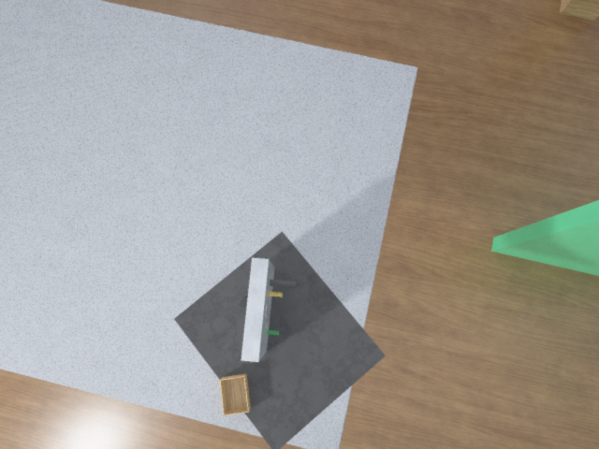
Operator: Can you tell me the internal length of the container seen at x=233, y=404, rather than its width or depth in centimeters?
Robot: 7.5 cm
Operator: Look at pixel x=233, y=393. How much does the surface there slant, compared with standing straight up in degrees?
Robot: 90°
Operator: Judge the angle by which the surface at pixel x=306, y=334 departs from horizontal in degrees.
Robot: 0°
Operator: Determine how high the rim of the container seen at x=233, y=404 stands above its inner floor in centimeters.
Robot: 3.3 cm
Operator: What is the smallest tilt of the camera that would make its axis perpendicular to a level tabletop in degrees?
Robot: 11°
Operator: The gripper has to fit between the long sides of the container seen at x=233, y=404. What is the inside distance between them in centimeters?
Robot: 5.4 cm
